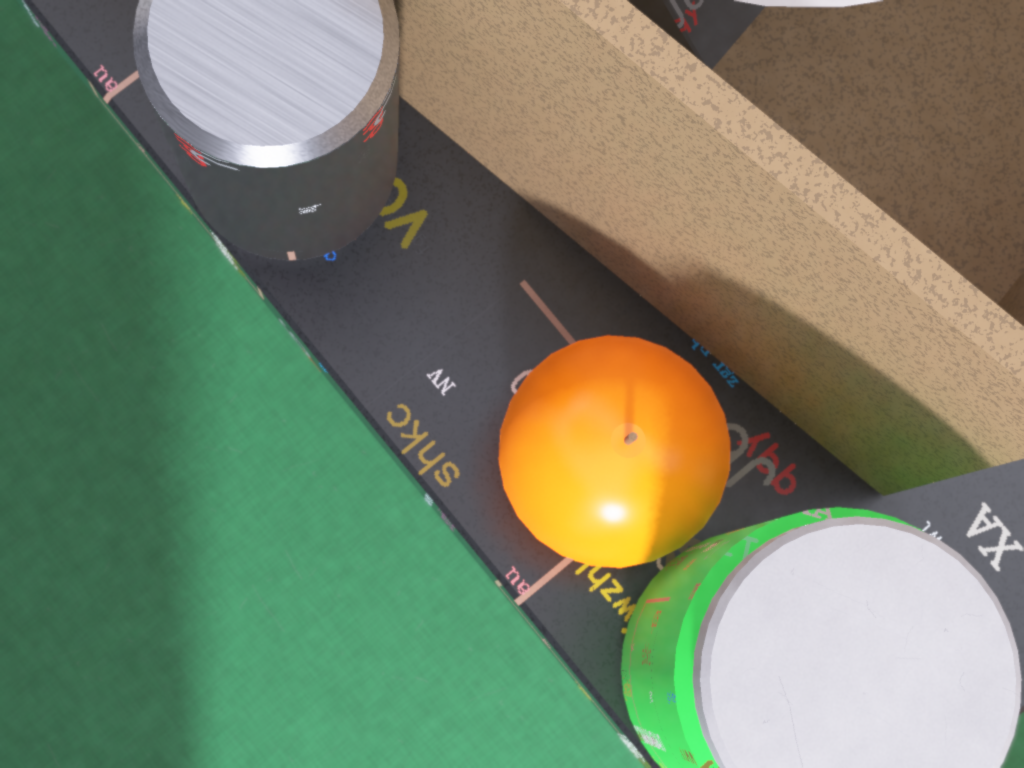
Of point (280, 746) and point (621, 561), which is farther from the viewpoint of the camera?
point (280, 746)

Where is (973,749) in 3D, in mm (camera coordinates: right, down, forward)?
(109, 87, 428)

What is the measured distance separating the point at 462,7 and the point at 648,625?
177 mm

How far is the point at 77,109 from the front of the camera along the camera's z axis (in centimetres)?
137.0

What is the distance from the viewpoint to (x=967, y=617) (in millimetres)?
433

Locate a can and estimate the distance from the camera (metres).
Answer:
[277,114], 0.444 metres

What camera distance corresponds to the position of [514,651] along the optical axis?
4.389ft

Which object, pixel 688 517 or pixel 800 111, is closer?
pixel 688 517

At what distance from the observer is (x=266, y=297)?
0.563 m

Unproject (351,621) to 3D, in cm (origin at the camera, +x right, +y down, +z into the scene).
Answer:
(-11.8, 17.5, 133.3)

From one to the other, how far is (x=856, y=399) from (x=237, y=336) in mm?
909

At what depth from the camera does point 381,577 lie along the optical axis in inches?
52.69

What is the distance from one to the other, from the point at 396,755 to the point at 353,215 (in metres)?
0.857

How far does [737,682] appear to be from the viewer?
1.400 ft

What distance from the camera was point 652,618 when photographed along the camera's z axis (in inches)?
19.76

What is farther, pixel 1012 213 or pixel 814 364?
pixel 1012 213

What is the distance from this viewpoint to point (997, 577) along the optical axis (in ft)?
1.852

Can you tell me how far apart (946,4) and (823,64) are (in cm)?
4.6
